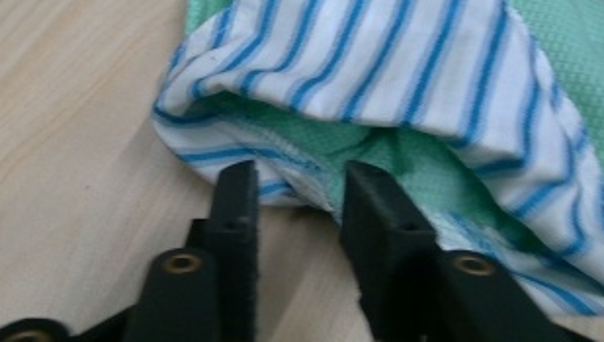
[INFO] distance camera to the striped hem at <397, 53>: 12.3 centimetres.
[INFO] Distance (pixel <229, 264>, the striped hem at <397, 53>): 8.1 centimetres.
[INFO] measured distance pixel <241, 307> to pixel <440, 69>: 8.4 centimetres.
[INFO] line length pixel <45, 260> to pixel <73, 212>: 1.6 centimetres.
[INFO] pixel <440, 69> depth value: 12.0 centimetres.
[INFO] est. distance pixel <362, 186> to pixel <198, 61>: 6.2 centimetres.
